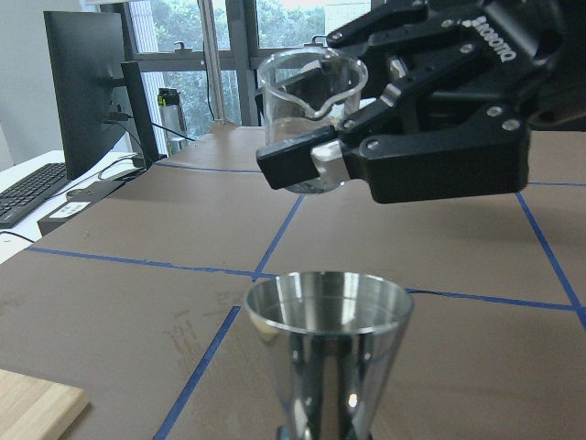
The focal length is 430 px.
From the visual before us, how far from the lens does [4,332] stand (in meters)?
0.51

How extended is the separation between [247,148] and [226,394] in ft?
2.69

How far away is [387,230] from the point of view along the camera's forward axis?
69.2 centimetres

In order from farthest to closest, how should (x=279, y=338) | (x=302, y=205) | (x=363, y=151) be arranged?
(x=302, y=205)
(x=279, y=338)
(x=363, y=151)

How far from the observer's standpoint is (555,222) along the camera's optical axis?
2.259 ft

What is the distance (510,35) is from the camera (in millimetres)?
181

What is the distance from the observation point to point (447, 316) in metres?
0.50

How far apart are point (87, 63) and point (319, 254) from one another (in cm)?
67.8

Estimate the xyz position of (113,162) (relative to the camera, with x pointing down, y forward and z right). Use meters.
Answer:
(-0.188, 1.341, -0.568)

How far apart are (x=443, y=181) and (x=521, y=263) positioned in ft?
1.63

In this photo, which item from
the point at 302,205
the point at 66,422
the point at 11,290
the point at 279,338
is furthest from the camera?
the point at 302,205

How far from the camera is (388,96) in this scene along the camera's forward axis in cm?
17.7

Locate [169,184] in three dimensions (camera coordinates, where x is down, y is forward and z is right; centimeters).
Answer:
(-8.2, 92.3, -26.8)

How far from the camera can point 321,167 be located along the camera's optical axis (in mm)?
191

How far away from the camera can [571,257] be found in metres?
0.59

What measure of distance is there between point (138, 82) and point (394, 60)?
3.250ft

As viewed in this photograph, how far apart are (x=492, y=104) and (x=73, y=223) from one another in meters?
0.78

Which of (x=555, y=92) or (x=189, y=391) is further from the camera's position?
(x=189, y=391)

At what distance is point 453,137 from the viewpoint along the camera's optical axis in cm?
16.0

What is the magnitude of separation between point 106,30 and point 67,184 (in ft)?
1.50

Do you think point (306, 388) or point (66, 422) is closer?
point (306, 388)

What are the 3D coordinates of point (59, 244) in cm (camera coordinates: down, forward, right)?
(3.6, 70.3, -38.7)

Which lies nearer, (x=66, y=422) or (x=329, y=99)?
(x=329, y=99)
